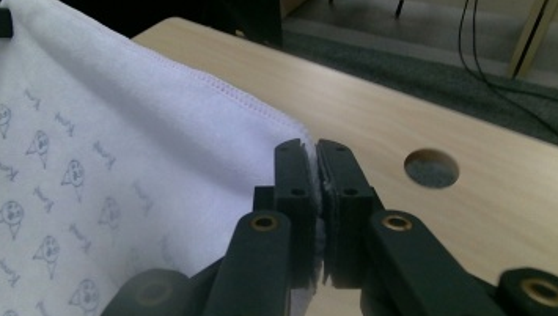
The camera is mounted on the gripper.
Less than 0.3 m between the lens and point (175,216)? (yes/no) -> Yes.
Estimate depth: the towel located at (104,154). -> 0.174 m or so.
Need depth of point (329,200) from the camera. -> The camera is 0.085 m from point (329,200).
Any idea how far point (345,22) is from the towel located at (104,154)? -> Around 1.845 m.
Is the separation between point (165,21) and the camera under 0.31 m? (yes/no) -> No.
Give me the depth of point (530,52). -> Point (530,52) sits about 1.228 m away.
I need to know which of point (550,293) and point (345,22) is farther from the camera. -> Point (345,22), it's more distant.
